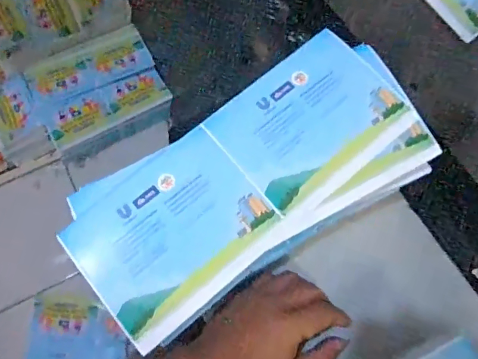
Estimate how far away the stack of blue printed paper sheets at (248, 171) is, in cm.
40.1
